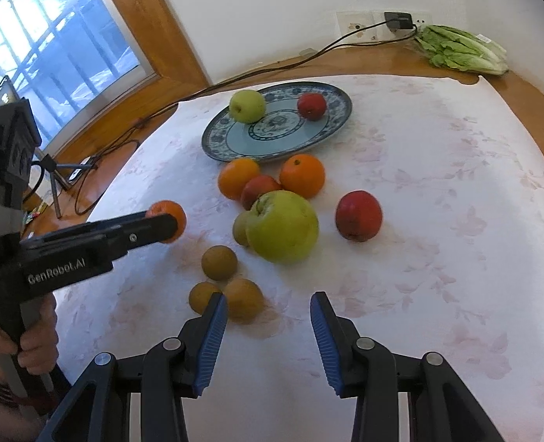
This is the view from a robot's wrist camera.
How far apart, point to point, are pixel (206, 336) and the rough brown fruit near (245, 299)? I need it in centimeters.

about 5.3 centimetres

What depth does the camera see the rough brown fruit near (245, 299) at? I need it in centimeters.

about 13.3 centimetres

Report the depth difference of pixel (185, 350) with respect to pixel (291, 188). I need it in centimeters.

about -10.5 centimetres

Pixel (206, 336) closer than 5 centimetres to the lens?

no

